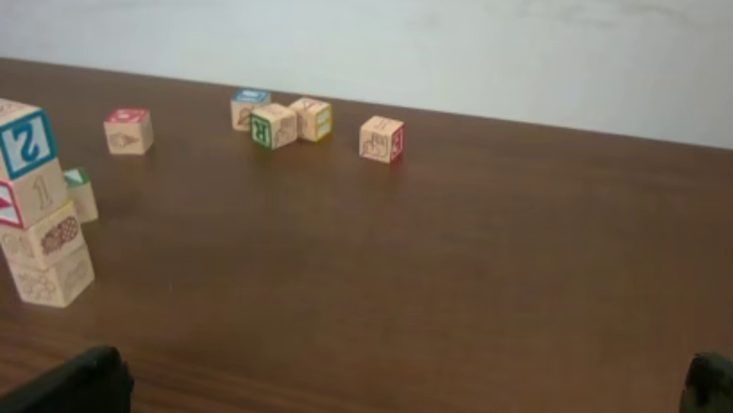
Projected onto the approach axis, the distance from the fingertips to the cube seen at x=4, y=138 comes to 19.0 centimetres.
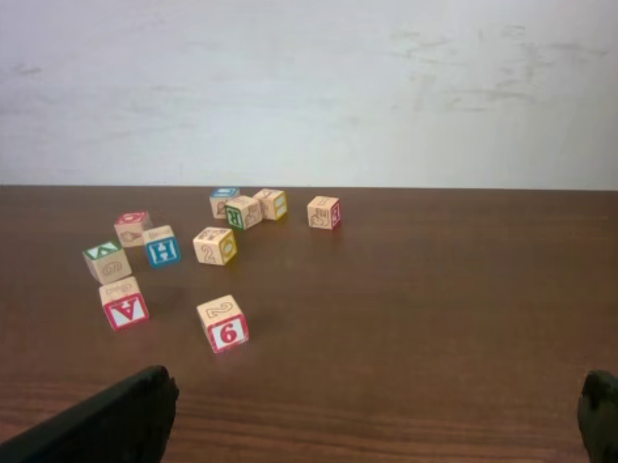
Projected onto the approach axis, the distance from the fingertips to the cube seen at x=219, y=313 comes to 20.9 centimetres.
